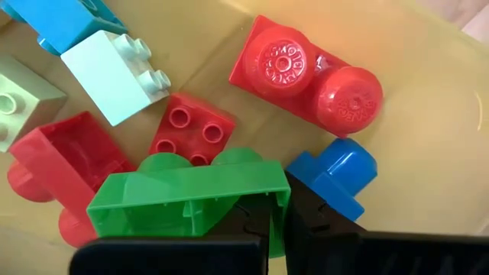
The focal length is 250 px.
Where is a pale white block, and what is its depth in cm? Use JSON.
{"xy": [114, 72], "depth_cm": 9.1}
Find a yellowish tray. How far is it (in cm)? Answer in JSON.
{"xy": [428, 145], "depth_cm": 14.3}
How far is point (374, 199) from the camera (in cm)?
15.2
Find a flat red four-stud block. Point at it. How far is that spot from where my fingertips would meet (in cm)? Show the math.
Where the fingertips would meet: pixel (269, 183), depth ≈ 11.0 cm
Flat red four-stud block: pixel (191, 131), depth ≈ 11.4 cm
Forward = object depth - fingertip depth = 11.4 - 11.0 = 0.4 cm
Right of the fingertips ≈ -3.6 cm
Down from the fingertips ≈ -2.3 cm
Straight-line distance = √(forward² + right² + down²) = √(0.4² + (-3.6)² + (-2.3)²) = 4.3 cm
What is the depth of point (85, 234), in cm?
10.3
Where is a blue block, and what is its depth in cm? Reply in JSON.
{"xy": [335, 172], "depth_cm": 11.4}
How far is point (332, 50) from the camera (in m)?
0.125
